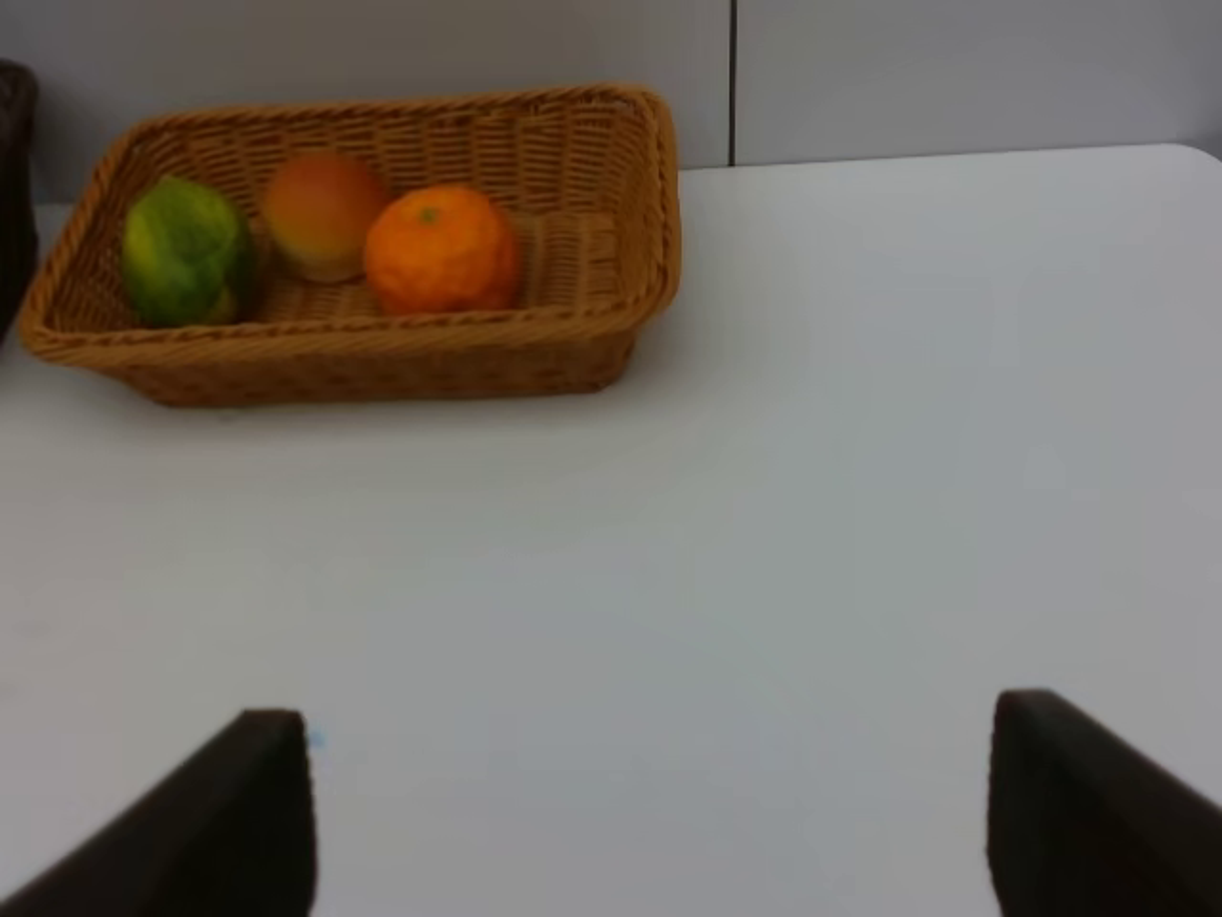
### To put the green-yellow fruit near x=188, y=247 where the round orange fruit near x=443, y=253 is, should it go right or left in the photo?
right

### From the camera's view, does the green-yellow fruit near x=188, y=247 sit to the right or to the left of the tan basket near x=579, y=161?
left

